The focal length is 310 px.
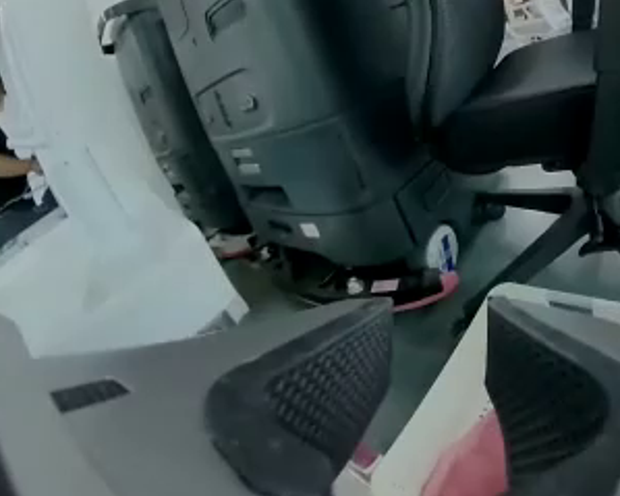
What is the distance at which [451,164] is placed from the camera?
14.26 inches

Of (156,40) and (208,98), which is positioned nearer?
(208,98)

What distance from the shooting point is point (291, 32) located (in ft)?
1.508

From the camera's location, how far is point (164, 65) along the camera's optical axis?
1012mm

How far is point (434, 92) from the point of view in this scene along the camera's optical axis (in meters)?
0.297

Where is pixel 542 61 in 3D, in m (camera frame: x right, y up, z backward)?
(0.326, 0.264, -0.313)

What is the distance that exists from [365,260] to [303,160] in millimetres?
248

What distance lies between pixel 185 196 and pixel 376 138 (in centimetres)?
100.4

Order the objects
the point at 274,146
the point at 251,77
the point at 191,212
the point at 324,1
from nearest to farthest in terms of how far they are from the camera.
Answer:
the point at 324,1, the point at 251,77, the point at 274,146, the point at 191,212

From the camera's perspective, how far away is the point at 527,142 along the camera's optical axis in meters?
0.260

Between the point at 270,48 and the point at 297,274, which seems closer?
the point at 270,48

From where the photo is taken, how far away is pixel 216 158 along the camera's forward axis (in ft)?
3.825

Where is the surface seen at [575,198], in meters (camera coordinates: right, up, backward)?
(0.501, 0.067, -0.459)

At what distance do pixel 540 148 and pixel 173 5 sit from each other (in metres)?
0.799

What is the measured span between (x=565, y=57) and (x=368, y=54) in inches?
14.01

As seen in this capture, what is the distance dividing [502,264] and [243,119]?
672 mm

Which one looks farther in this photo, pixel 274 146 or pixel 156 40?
pixel 156 40

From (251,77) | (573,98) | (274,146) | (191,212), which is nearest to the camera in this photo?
(573,98)

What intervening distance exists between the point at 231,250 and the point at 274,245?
1.273 ft

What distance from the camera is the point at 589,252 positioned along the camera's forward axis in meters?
0.282

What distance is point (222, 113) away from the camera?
69.0cm

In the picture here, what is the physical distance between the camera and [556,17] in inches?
46.46

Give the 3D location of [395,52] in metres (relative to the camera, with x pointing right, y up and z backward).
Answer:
(0.148, 0.385, -0.534)
